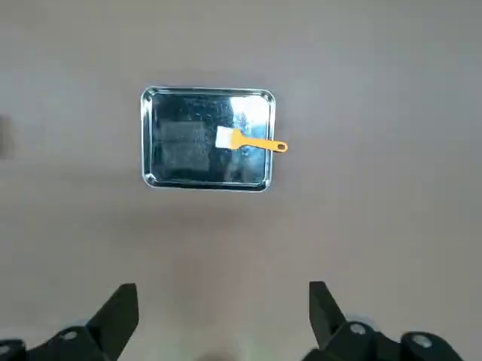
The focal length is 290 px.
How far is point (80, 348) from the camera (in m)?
0.087
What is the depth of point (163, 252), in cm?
65.0
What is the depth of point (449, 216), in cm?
60.1
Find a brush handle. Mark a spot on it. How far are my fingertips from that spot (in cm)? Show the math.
Where the fingertips would meet: at (226, 283), depth ≈ 15.6 cm
Brush handle: at (275, 146), depth ≈ 58.0 cm
Ahead = object depth - fingertip depth = 58.0 - 15.6 = 42.4 cm
Right of the fingertips ≈ 7.4 cm
Down from the fingertips ≈ -12.5 cm
Straight-line distance = √(ahead² + right² + down²) = √(42.4² + 7.4² + (-12.5)²) = 44.8 cm
